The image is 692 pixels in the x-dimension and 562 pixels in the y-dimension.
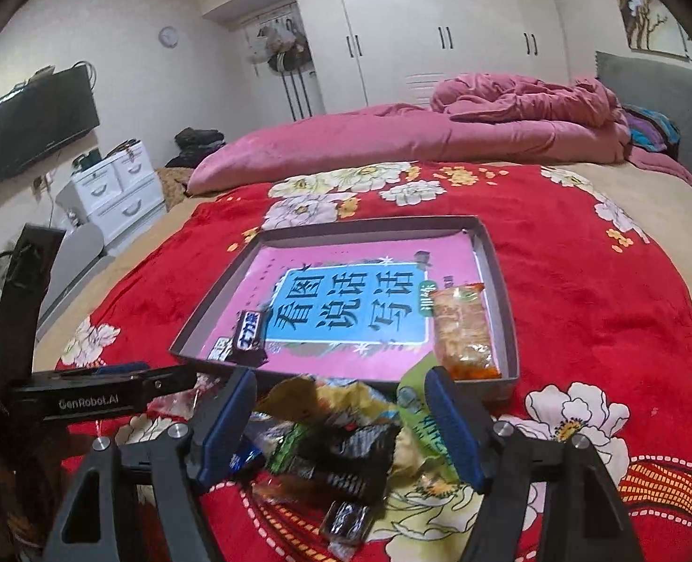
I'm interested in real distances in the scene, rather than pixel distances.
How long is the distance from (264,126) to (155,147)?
1.67 metres

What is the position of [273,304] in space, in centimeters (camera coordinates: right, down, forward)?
(-8.1, 2.6, 31.5)

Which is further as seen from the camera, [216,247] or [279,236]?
[216,247]

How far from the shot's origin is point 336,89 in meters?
2.20

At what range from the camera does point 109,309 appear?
37.8cm

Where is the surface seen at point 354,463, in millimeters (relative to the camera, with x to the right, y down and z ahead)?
(5, 95, 129)

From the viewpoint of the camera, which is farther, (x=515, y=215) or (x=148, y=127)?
(x=148, y=127)

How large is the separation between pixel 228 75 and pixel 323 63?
111.6 centimetres

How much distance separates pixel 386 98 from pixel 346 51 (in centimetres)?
58.5

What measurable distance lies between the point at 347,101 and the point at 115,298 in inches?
100.12

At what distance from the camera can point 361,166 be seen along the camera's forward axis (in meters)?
0.64

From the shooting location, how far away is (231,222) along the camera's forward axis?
1.722ft

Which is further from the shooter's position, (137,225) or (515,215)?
(137,225)

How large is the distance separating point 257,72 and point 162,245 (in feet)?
10.63

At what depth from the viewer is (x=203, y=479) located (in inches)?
2.23

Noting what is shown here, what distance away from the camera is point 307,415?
128mm

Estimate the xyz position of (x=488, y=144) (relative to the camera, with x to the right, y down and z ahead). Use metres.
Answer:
(0.341, -0.333, 0.578)

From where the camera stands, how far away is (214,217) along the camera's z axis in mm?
575

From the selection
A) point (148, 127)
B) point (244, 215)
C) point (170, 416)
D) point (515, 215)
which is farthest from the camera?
point (148, 127)

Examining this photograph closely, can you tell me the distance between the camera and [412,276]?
11.90 inches

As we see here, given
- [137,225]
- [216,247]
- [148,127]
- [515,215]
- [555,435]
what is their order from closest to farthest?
[555,435] → [515,215] → [216,247] → [137,225] → [148,127]

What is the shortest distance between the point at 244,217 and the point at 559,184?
59.2 centimetres

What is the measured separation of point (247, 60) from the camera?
251.4cm
